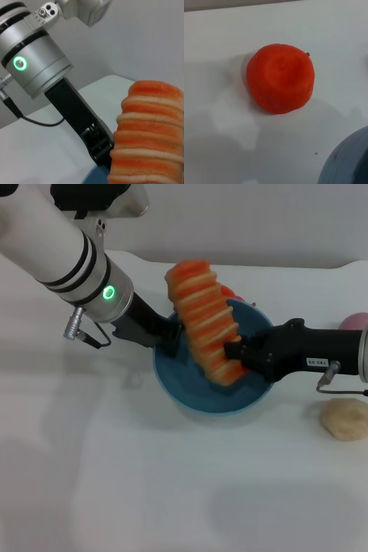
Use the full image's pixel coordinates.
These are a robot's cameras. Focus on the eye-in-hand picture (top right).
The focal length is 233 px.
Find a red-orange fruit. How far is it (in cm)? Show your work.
Location: (280, 78)
Edge pixels: (280, 44), (280, 113)
Apparent span = 113 − 44 = 69 px
Real span ≈ 8.1 cm
Depth = focal length × real span / apparent span = 233 × 8.1 / 69 = 27.4 cm
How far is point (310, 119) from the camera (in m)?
0.30
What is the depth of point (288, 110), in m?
0.26
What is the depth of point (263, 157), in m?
0.27
